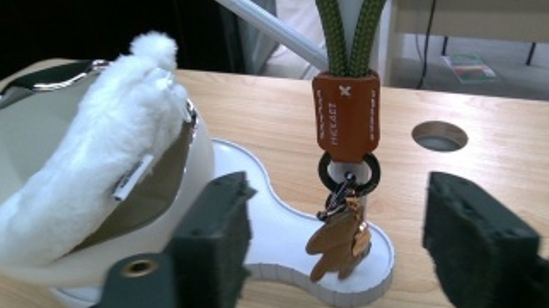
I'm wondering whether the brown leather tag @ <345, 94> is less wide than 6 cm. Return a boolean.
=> True
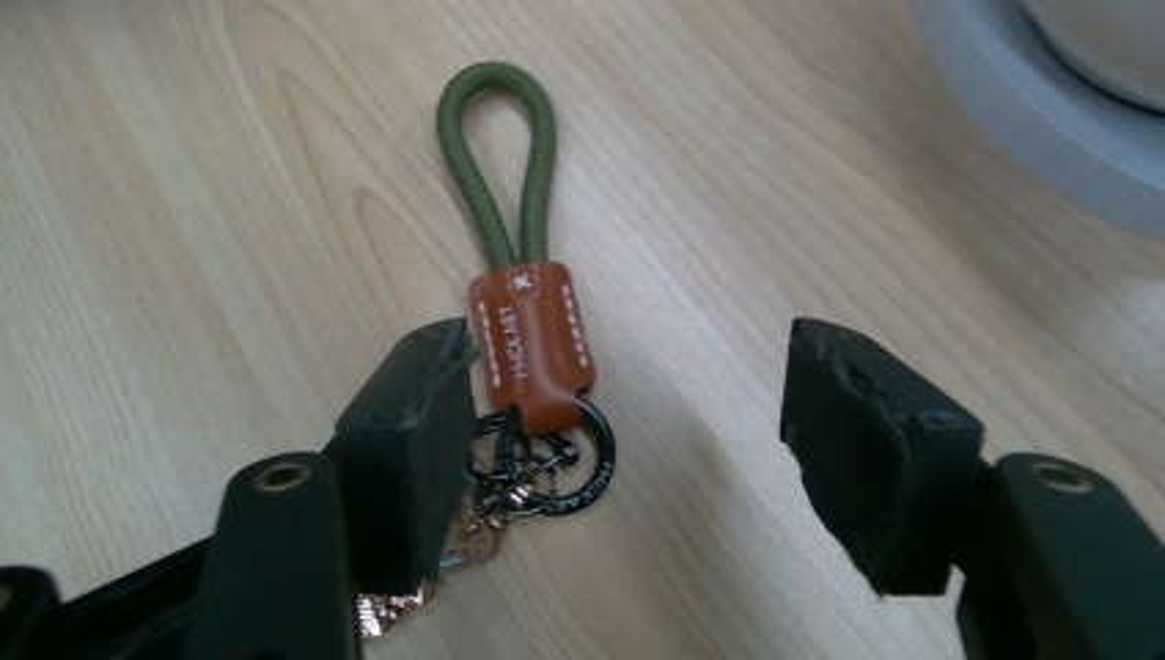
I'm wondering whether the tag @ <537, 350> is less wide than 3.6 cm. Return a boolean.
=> True
